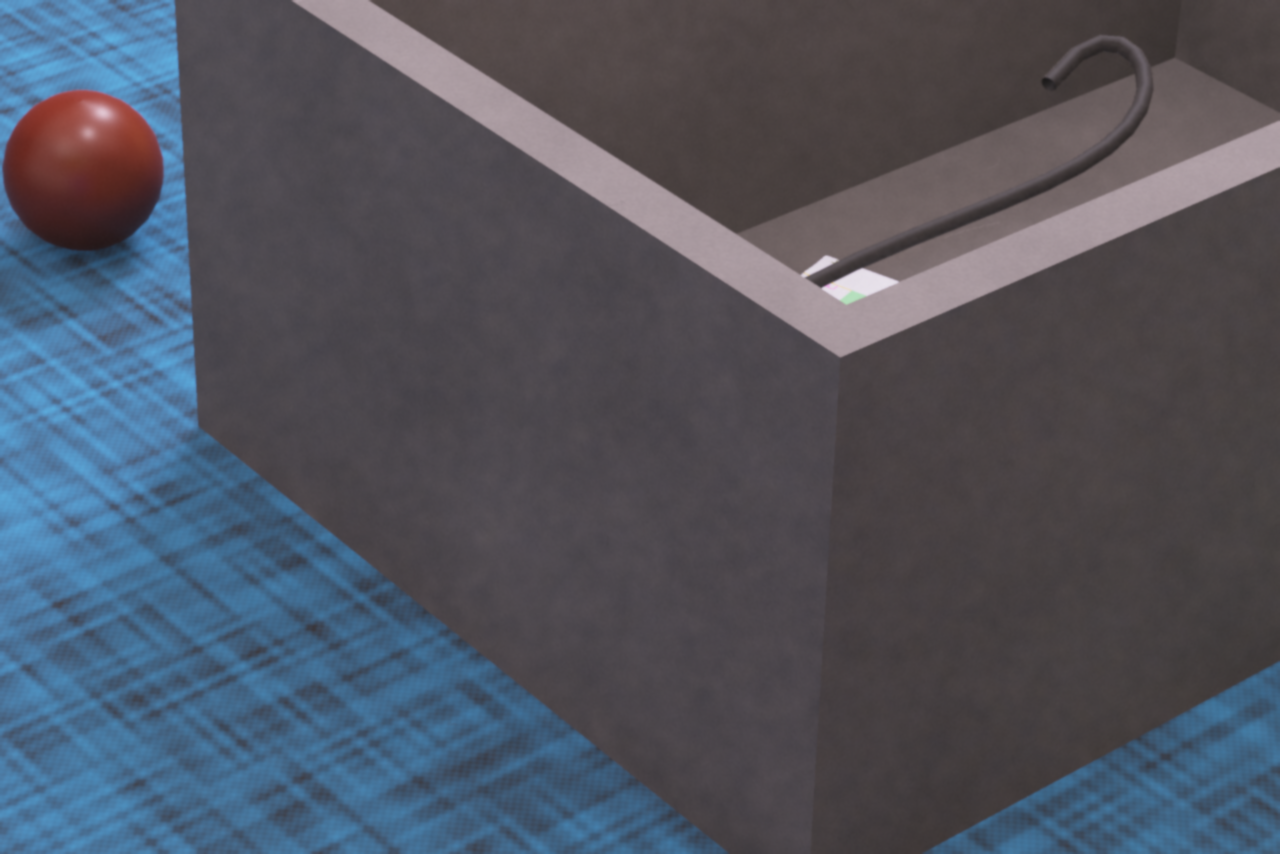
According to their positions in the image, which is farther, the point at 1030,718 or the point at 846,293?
the point at 846,293

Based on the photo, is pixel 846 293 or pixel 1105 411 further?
pixel 846 293

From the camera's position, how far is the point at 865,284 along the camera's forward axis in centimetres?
79.1

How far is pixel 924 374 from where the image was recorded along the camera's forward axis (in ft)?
2.013

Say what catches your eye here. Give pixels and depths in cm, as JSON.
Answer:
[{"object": "ball", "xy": [83, 170], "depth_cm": 82.7}]

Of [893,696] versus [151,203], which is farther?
[151,203]

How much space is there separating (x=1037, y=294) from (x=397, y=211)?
134 mm

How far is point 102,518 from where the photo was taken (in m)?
0.763

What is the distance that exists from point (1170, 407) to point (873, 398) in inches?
3.19

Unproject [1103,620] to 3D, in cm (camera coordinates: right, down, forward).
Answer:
(8.6, 3.6, 68.3)

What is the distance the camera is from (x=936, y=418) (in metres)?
0.621

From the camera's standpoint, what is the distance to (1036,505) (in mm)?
652

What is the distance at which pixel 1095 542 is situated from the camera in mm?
669

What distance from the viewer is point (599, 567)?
26.76 inches

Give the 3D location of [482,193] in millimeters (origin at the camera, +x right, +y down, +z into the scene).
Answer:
(-29, -42, 667)

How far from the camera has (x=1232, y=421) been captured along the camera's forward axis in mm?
680

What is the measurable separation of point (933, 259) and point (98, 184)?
0.192m

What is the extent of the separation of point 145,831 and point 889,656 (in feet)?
0.473
